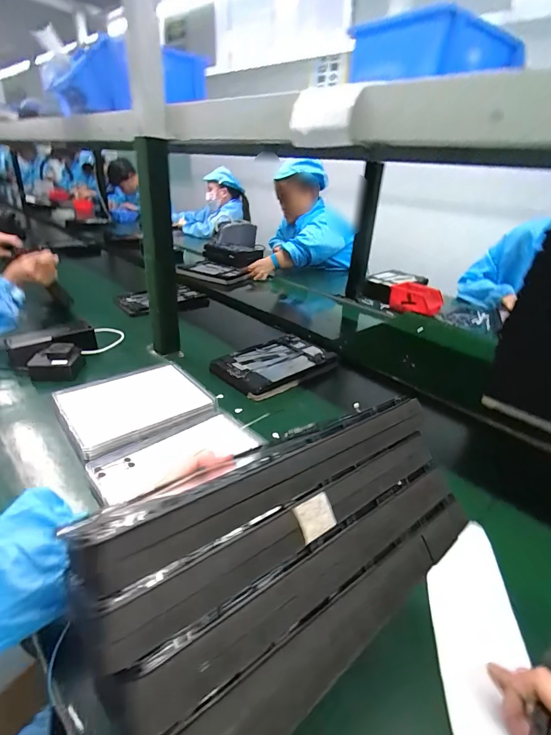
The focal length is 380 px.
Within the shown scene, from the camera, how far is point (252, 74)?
1488 millimetres

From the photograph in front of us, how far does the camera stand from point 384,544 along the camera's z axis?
23.9cm

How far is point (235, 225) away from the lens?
1.741m

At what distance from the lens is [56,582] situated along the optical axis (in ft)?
0.968

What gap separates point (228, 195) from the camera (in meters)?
2.119

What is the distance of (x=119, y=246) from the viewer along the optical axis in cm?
175.8

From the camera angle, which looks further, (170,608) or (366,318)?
(366,318)

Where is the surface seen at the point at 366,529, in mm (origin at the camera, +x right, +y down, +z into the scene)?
(57, 102, 237)

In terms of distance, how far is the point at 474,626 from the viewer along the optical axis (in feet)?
1.171

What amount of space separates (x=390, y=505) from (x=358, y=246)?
40.87 inches

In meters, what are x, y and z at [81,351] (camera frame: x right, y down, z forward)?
(-0.371, -0.030, 0.721)

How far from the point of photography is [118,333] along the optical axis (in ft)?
2.615

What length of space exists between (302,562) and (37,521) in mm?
234

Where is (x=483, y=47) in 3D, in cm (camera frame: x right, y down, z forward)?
(34.6, -53.3, 62.8)

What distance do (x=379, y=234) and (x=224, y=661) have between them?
2697mm

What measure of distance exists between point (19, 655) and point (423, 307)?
1.200 metres

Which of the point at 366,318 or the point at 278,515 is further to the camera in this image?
the point at 366,318

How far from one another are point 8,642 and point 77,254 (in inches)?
63.78

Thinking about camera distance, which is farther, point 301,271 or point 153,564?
point 301,271

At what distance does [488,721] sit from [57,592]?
0.354 meters

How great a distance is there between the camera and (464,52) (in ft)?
2.047

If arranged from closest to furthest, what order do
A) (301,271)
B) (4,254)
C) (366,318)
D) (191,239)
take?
(4,254) < (366,318) < (301,271) < (191,239)

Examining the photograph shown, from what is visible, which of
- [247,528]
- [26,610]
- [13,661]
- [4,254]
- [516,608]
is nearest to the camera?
[247,528]
